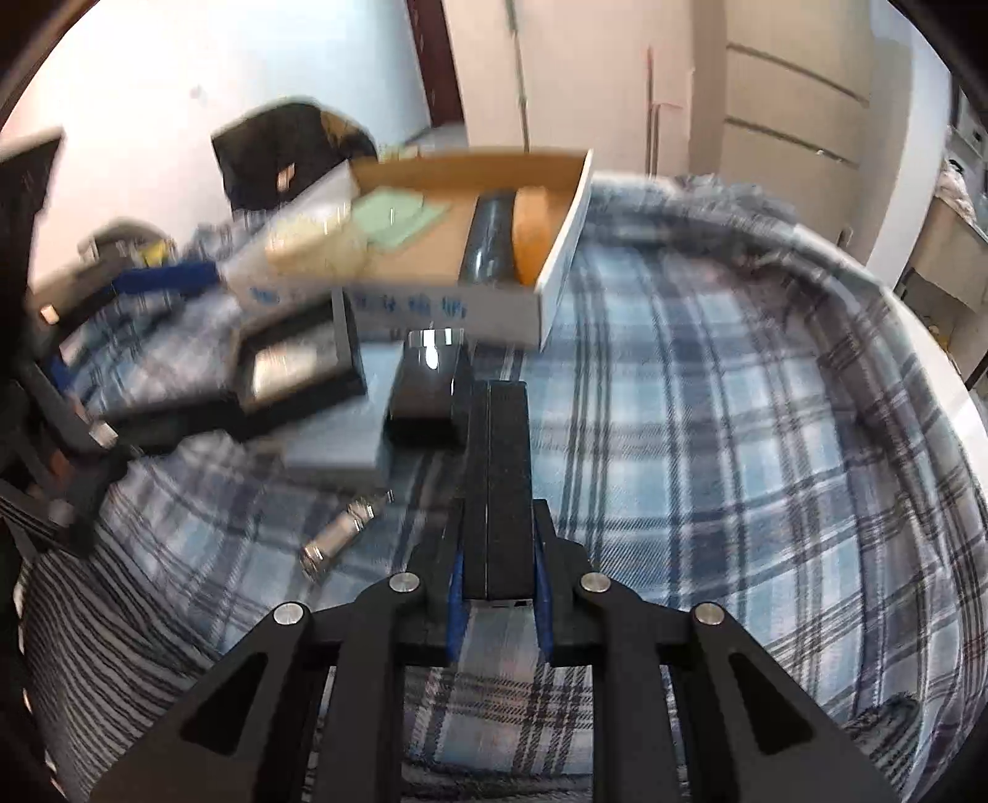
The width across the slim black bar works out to 1.9 cm.
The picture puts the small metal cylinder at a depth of 13.6 cm.
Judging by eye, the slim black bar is 10.5 cm from the camera.
